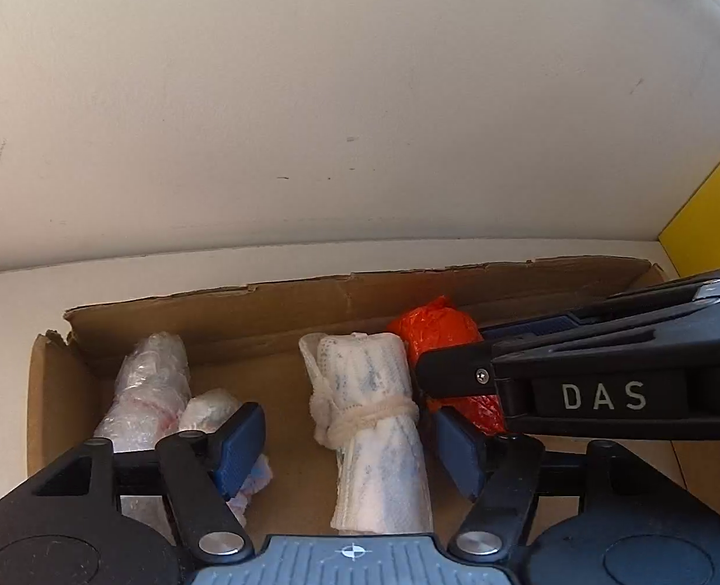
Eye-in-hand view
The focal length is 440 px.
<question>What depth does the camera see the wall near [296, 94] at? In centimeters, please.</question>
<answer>20.3 centimeters</answer>
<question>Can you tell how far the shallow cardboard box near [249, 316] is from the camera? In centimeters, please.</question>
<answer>19.1 centimeters</answer>
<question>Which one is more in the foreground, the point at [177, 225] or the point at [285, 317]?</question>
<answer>the point at [285, 317]</answer>
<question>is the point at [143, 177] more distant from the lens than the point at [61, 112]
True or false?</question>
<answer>true</answer>
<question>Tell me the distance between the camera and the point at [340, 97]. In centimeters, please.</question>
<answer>21.1 centimeters</answer>
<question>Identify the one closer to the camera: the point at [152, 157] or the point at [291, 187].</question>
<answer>the point at [152, 157]</answer>
